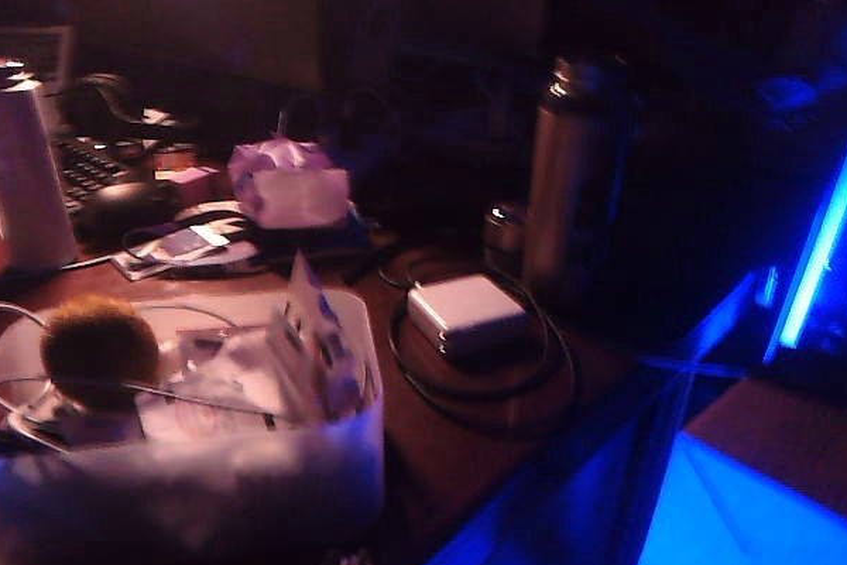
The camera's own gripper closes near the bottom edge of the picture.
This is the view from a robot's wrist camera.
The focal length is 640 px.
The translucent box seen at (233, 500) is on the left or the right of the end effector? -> left
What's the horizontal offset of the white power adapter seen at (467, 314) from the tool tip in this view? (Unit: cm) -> right by 5.0 cm
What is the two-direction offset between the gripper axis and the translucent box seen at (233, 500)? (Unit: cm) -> left by 8.5 cm / down by 17.5 cm
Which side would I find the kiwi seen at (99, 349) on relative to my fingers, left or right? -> left
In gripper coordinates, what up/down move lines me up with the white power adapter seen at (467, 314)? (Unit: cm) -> down by 19.8 cm
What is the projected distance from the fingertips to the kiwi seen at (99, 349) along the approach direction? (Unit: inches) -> 8.8 in
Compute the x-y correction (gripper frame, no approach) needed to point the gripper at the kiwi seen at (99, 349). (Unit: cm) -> left by 16.5 cm / down by 11.9 cm
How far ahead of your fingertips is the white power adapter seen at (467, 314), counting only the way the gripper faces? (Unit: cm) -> 39.2 cm
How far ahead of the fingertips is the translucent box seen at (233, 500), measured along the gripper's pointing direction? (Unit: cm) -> 17.0 cm
